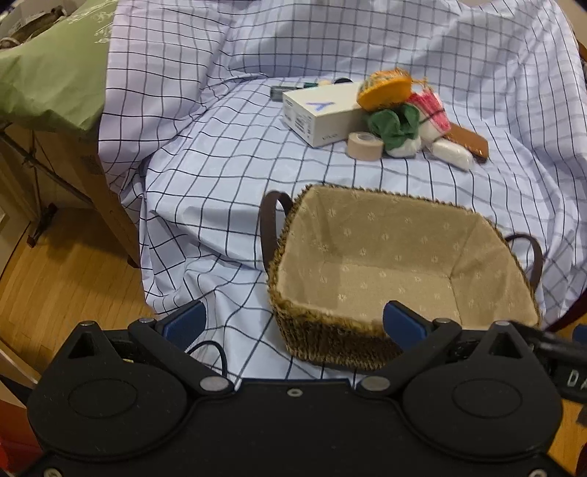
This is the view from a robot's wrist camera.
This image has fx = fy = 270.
viewer distance to the surface at (424, 226):
12 inches
nearer of the surface at (368, 103) and the surface at (458, 420):
the surface at (458, 420)
the surface at (481, 120) depth value:
18 inches
extra camera distance the surface at (127, 276) compared to the surface at (203, 217):
22 inches
distance from camera to the surface at (169, 181):
14 inches
